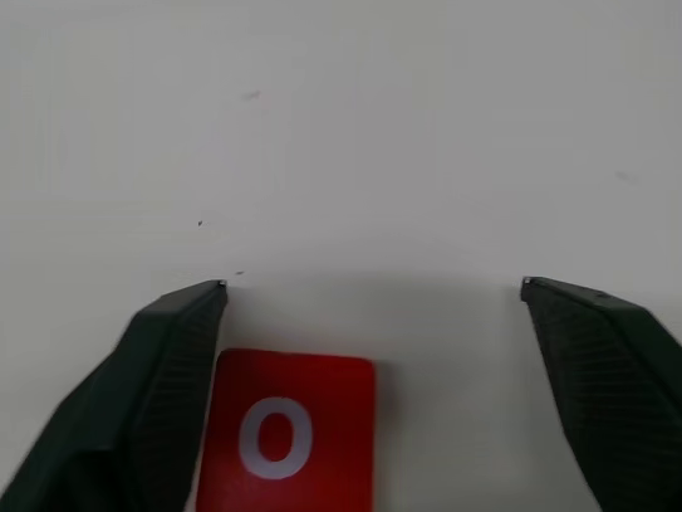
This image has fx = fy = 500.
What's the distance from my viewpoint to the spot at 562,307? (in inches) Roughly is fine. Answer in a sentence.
Relative to the camera, the spot at 562,307 sits at a depth of 4 inches.
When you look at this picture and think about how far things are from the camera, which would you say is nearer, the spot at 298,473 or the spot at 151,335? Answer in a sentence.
Between the spot at 298,473 and the spot at 151,335, the one that comes first in depth is the spot at 151,335.
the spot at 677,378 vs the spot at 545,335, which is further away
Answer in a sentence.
Of the two, the spot at 677,378 and the spot at 545,335, the farther is the spot at 545,335.
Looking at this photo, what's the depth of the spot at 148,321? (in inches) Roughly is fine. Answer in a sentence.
The spot at 148,321 has a depth from the camera of 3 inches.
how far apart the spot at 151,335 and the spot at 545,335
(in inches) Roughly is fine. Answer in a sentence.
The spot at 545,335 lies at a distance from the spot at 151,335 of about 3 inches.
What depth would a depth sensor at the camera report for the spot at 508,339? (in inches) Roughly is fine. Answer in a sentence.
In camera coordinates, the spot at 508,339 has a depth of 4 inches.
